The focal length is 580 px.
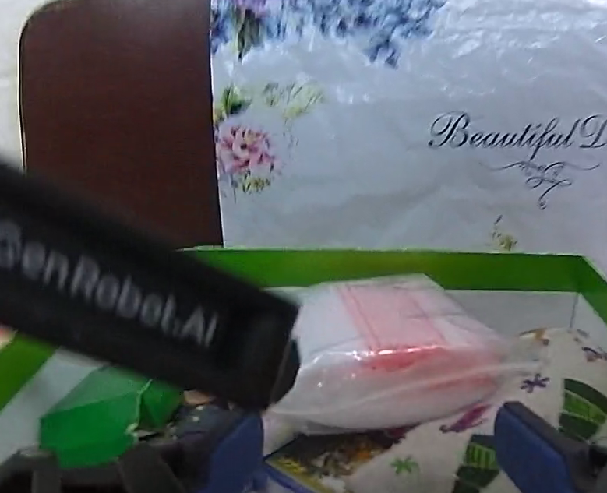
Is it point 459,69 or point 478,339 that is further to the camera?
point 459,69

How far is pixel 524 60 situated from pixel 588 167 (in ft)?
0.312

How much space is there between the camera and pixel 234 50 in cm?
39.2

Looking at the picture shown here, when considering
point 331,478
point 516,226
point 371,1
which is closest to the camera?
point 331,478

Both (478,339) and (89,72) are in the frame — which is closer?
(478,339)

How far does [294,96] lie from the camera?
0.398 meters

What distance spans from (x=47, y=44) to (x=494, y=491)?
43.1 centimetres

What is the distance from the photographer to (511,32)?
38.0 centimetres

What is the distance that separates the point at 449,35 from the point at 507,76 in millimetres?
52

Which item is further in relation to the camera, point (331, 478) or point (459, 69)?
point (459, 69)

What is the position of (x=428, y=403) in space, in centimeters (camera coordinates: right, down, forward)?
(4.6, 5.9, 20.8)

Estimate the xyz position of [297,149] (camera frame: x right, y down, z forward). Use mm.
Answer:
(-5, -69, 407)

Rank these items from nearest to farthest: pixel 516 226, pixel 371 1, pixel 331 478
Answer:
pixel 331 478 < pixel 371 1 < pixel 516 226

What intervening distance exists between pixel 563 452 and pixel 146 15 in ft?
1.327

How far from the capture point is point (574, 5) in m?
0.371

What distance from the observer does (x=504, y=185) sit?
1.334 ft

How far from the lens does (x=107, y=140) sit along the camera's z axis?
0.419 meters

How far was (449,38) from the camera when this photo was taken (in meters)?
0.384

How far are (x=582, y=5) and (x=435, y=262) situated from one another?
24.0 centimetres

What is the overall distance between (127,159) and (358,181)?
0.569ft

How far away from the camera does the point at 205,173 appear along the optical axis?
16.44 inches

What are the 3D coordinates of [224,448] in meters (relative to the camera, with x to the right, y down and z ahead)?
(-0.015, 0.037, 0.102)

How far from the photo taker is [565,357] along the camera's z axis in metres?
0.206
